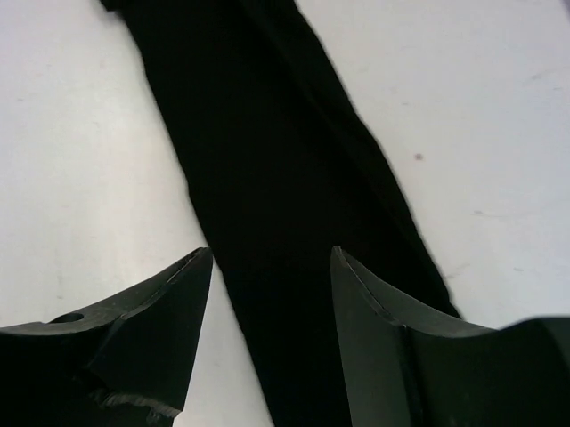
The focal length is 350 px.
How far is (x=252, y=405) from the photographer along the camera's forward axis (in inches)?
10.50

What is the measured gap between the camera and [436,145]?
32.8cm

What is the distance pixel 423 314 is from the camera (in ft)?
0.265

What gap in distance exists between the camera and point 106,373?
64mm

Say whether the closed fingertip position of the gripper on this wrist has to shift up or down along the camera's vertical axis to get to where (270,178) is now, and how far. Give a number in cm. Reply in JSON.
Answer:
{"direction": "up", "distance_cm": 5.2}

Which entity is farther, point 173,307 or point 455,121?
point 455,121

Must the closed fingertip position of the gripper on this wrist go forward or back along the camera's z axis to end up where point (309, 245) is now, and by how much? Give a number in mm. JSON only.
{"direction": "forward", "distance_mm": 142}

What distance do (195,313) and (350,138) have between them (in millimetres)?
233

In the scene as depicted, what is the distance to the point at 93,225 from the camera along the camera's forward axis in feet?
0.957

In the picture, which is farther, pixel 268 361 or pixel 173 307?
pixel 268 361

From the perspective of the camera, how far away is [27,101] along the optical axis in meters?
0.314

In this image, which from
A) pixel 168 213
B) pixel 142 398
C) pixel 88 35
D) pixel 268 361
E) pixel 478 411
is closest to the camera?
pixel 478 411

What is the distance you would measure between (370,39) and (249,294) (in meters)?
0.279

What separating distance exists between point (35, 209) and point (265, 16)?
0.273m

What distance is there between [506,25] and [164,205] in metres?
0.395

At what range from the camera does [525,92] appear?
34.7cm

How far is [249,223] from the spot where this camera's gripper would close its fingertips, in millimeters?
146

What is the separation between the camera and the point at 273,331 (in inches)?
10.90

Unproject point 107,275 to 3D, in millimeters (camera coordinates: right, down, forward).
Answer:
(-145, 46, 283)

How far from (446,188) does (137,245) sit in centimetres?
27.7

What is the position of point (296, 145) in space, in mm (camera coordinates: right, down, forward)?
(10, -65, 310)

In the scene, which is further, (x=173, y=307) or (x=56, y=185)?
(x=56, y=185)

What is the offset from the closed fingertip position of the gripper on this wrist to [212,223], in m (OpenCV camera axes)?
(-0.055, -0.012, 0.145)

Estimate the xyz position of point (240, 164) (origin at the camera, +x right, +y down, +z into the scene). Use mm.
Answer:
(-39, -48, 304)

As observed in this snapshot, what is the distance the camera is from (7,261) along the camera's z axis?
0.921 ft

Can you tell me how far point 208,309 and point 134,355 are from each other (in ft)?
0.696

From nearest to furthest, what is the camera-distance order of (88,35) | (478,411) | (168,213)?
1. (478,411)
2. (168,213)
3. (88,35)
